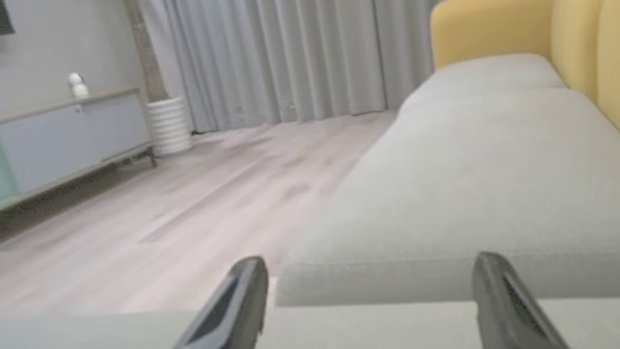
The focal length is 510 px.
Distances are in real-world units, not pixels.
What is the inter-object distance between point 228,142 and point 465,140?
2.929 m

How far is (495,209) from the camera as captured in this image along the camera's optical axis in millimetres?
661

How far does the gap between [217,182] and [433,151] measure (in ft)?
6.089

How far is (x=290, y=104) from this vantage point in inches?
164.96

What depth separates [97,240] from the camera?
6.958ft

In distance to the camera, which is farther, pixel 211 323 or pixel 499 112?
pixel 499 112

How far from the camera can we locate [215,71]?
430.8 cm

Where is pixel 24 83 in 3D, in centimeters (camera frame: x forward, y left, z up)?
(298.3, 153.7, 48.3)

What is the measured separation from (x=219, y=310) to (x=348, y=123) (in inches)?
142.18

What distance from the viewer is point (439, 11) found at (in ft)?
9.364

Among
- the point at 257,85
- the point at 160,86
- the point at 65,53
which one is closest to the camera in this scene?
the point at 65,53

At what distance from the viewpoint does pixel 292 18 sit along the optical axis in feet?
13.074

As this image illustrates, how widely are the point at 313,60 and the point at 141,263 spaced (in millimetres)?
2615

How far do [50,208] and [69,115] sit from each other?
0.511 meters

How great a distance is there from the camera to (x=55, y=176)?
103.33 inches

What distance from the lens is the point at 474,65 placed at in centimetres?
240.5

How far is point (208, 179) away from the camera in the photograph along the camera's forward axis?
9.169 feet

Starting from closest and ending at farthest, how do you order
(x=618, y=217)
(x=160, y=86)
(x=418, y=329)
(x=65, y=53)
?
(x=418, y=329), (x=618, y=217), (x=65, y=53), (x=160, y=86)

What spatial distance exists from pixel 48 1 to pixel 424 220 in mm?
3169

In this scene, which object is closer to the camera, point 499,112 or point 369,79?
point 499,112

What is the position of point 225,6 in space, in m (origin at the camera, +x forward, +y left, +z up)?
(4.120, 0.625, 1.263)

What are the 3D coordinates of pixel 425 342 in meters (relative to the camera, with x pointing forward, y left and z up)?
(0.376, -0.088, -0.129)

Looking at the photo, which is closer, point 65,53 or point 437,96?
point 437,96
